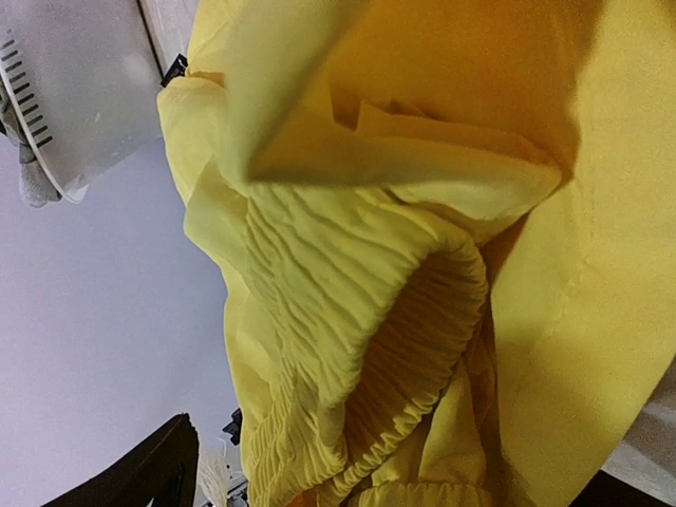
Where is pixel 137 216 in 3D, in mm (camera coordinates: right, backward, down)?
(-358, -570, -64)

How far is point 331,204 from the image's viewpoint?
64mm

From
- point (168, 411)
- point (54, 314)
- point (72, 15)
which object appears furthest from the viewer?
point (168, 411)

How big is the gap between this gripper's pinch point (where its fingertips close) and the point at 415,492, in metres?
0.028

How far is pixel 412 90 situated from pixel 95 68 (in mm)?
340

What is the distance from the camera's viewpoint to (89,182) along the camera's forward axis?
326mm

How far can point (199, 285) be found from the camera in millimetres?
648

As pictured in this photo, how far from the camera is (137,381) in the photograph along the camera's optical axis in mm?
604

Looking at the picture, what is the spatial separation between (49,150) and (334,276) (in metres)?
0.343

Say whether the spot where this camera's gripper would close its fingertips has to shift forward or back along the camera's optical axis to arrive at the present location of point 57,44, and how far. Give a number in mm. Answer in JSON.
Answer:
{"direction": "forward", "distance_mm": 128}

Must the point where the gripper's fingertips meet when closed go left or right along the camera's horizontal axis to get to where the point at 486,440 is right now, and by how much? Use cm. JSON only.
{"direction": "right", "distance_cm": 3.6}

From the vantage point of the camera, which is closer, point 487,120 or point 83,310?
point 487,120

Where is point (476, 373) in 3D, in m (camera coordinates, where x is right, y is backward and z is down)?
(0.033, -0.080, 0.029)

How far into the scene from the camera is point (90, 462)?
0.554 meters

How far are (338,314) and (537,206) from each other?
43mm

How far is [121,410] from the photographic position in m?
0.590

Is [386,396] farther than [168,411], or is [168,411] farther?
[168,411]

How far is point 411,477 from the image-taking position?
75 millimetres

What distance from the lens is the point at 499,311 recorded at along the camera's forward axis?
0.238 ft

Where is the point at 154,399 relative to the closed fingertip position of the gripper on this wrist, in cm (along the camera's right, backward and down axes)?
(-37.8, -53.3, 24.8)

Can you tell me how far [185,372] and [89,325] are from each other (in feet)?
0.705

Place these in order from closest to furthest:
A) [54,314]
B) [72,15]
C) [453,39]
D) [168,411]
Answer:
[453,39] < [72,15] < [54,314] < [168,411]

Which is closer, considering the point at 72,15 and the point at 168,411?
the point at 72,15

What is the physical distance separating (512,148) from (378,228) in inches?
1.11

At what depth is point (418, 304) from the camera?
7.4 centimetres

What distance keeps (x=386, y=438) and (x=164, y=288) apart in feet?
2.081

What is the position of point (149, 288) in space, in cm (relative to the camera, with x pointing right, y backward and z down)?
(-35.0, -59.8, 6.7)
